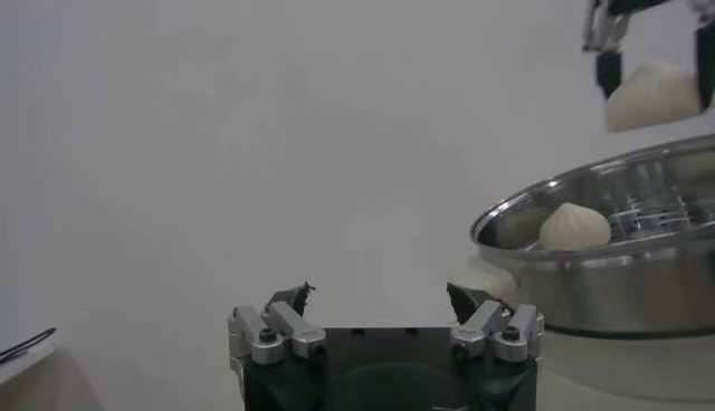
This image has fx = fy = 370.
Query: So how far away from us is the point at <66, 152> in this picture? Round it. Reply in plain English.
Result: Close to 60 cm.
Query: Range to the point at <650, 41>? Round it. Reply in plain English.
Result: It's 66 cm away.
Query: Depth reading at the point at <221, 306>? Round it. Reply in plain English.
Result: The camera is 65 cm from the point at <221, 306>.
Query: How far is the point at <330, 260> from where the picture was taken? Round it. Reply in plain English.
Result: Roughly 67 cm from the viewpoint.
Query: The point at <160, 270> and the point at <343, 209>: distance? Round it. Reply in plain English.
Result: They're about 34 cm apart.
Query: Depth estimate for the point at <160, 270>, please. Round it. Reply in plain English.
Result: That's 64 cm.
Query: Along the viewing direction, how far away is the point at <320, 135>? Round it. Reply in plain English.
Result: I'd estimate 64 cm.
